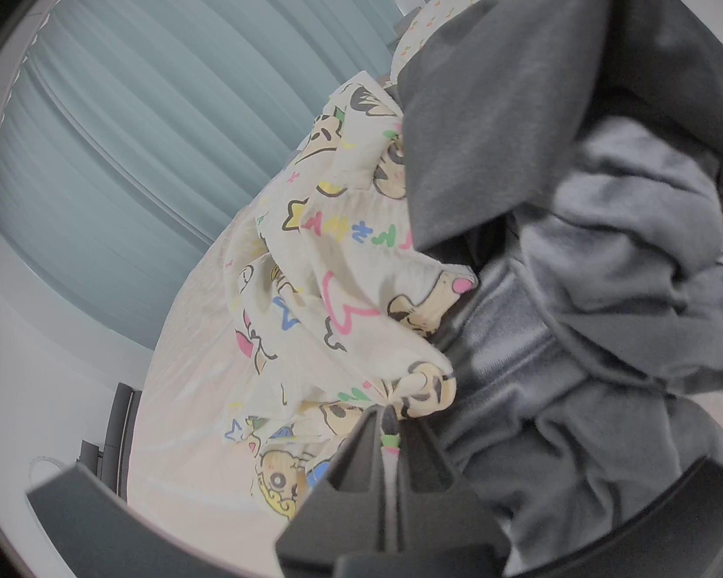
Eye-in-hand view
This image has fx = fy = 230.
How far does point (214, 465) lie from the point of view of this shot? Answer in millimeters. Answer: 170 mm.
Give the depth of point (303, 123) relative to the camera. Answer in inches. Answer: 39.8 in.
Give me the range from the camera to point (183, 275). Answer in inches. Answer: 56.6 in.
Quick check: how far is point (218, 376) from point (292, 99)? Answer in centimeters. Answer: 125.9 cm.
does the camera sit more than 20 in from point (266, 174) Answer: Yes.
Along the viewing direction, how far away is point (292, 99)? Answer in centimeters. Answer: 91.4 cm.
